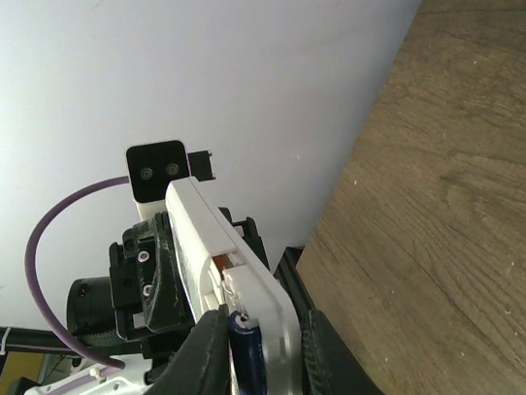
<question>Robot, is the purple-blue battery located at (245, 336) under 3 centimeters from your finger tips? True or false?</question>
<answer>True</answer>
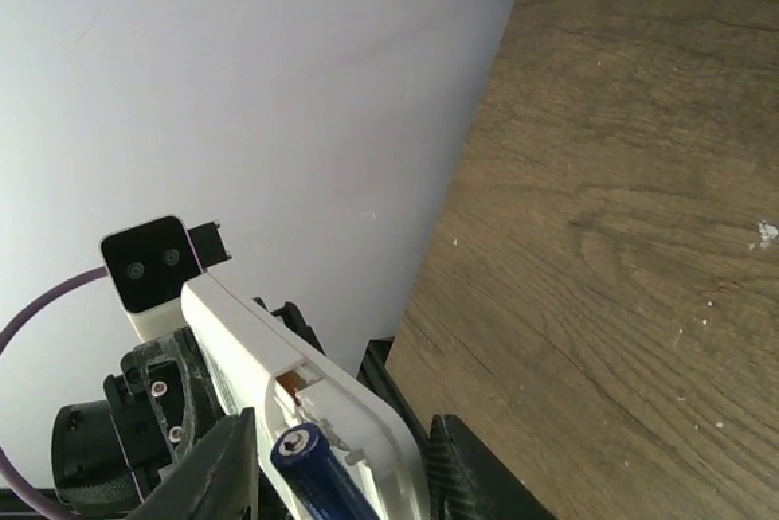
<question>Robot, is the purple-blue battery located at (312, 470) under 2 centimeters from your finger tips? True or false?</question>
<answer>True</answer>
